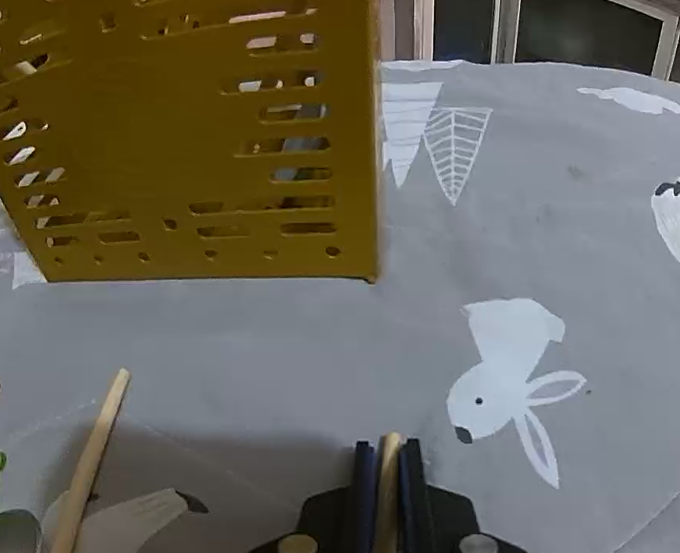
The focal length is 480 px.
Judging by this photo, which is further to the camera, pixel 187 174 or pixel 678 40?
pixel 678 40

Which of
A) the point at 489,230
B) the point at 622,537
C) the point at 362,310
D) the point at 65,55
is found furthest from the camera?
the point at 489,230

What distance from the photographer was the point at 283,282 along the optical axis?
6.85 inches

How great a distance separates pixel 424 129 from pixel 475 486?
0.599 feet

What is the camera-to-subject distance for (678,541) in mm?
91

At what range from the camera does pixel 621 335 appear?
141mm

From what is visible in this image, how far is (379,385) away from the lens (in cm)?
13.8

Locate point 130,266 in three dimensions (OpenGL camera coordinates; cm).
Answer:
(-8.3, 0.5, -17.9)

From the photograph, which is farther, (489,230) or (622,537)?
(489,230)

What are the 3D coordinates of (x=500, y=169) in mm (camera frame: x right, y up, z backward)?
(73, 51, -212)

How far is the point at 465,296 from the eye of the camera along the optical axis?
0.525 ft

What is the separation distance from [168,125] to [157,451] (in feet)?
0.319

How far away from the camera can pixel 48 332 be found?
0.168 meters

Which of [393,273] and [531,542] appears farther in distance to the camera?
[393,273]

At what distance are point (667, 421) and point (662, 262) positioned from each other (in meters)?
0.075

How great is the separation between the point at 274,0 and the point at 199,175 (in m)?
0.062

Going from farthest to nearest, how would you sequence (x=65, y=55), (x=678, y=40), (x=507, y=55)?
(x=507, y=55) > (x=678, y=40) > (x=65, y=55)

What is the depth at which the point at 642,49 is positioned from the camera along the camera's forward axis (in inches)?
36.18

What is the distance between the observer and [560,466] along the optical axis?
113 mm

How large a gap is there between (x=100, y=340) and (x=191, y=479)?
70 mm

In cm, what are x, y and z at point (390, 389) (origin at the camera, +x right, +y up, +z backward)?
(1.5, -3.3, -13.7)

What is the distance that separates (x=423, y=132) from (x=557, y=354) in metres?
0.142

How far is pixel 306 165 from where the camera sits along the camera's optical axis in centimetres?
14.4
